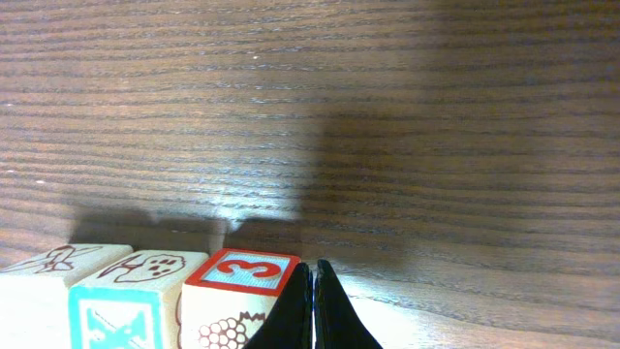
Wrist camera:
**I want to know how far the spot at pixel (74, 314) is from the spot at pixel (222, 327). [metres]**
0.044

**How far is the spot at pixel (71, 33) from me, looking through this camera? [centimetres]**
11.5

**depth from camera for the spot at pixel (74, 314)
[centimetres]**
9.1

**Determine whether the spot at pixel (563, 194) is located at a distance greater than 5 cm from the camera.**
yes

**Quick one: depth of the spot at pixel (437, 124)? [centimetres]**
10.0

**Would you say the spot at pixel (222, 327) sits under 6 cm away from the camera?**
no

